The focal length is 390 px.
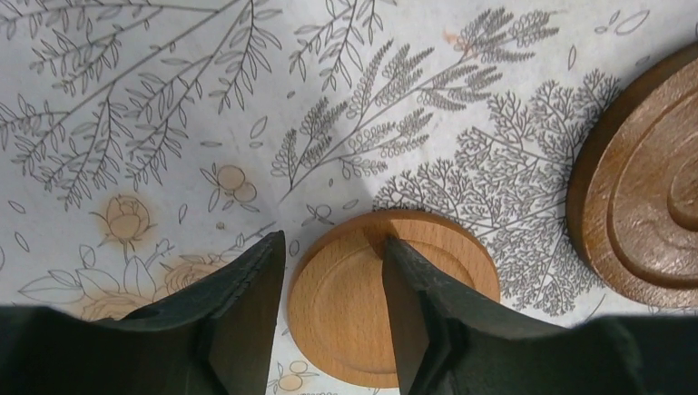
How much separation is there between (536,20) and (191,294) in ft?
0.43

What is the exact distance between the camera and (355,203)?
0.15 metres

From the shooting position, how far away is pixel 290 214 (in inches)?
5.92

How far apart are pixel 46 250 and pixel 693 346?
189mm

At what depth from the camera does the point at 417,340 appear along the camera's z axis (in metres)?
0.09

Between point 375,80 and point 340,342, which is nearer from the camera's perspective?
point 375,80

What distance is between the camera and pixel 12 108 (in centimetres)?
12.8

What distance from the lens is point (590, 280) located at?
173mm

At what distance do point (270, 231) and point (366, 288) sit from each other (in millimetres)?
45

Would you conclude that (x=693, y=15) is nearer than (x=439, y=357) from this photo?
No

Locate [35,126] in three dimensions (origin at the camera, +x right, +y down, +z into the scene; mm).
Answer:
(-108, -24, 130)

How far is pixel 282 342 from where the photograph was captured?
17.6 centimetres

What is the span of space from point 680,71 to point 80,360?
171 millimetres

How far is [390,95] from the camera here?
0.14 m

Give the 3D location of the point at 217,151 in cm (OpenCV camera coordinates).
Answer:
(-4.7, -1.7, 13.9)

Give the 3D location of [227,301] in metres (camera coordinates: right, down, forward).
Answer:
(-0.026, 0.022, 0.083)

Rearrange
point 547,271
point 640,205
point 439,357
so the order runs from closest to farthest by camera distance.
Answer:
1. point 439,357
2. point 640,205
3. point 547,271

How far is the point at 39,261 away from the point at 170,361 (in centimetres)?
14.1

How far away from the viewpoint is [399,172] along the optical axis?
147mm

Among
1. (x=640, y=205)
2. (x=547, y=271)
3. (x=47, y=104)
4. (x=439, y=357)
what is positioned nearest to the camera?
(x=439, y=357)

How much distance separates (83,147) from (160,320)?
0.10 metres

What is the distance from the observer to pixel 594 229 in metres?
0.15

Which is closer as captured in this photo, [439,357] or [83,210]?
[439,357]
